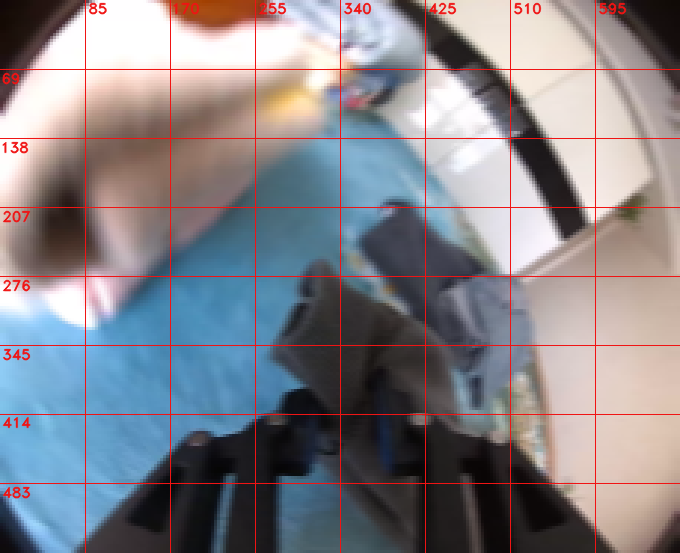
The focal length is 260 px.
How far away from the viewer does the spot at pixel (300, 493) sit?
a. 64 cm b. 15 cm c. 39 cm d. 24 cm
b
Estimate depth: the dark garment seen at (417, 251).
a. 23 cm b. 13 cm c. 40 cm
c
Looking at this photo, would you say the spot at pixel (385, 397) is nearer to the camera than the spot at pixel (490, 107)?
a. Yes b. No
a
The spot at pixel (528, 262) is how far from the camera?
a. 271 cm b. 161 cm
b
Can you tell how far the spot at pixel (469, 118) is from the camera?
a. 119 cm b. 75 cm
a
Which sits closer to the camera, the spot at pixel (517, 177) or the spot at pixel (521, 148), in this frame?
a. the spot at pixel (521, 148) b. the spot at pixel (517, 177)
b
